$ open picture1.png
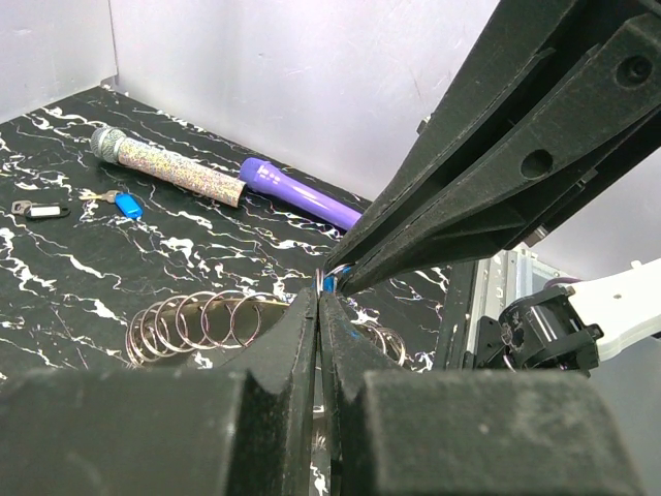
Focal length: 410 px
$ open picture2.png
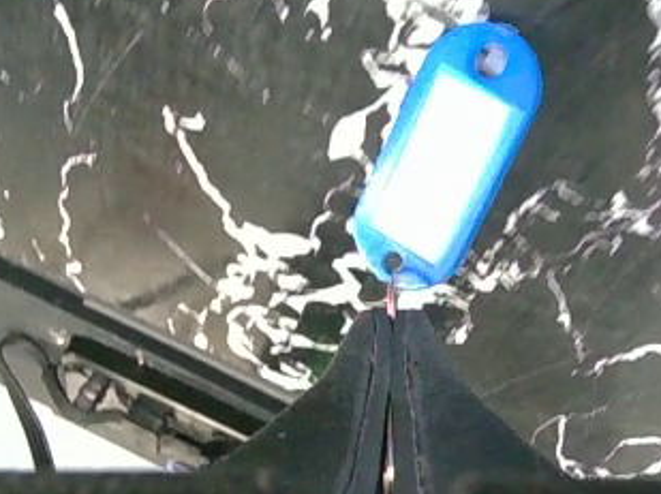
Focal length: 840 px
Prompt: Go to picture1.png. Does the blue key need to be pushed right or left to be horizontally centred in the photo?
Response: right

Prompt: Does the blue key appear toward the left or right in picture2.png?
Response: right

